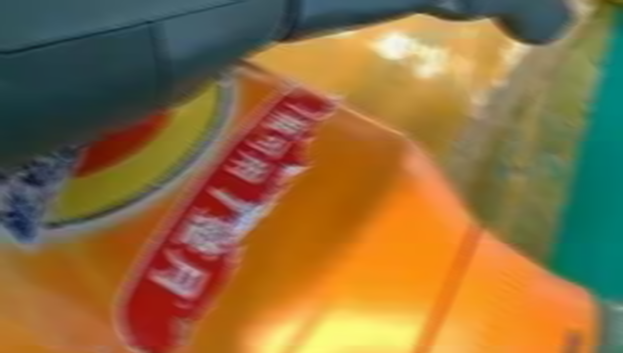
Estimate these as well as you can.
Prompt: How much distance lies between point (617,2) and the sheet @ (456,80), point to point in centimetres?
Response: 7 centimetres

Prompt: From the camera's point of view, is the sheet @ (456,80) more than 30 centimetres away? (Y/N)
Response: N

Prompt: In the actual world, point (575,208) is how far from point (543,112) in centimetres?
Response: 3 centimetres

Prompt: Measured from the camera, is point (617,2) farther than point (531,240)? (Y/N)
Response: Y

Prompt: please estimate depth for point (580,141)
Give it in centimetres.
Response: 18 centimetres

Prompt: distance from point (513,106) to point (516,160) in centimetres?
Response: 2 centimetres

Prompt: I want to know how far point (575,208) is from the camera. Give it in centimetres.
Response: 17 centimetres

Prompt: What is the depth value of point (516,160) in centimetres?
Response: 18 centimetres

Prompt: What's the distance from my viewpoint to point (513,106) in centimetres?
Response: 19 centimetres

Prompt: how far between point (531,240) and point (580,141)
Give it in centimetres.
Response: 4 centimetres

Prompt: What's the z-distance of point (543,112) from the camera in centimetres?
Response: 19 centimetres

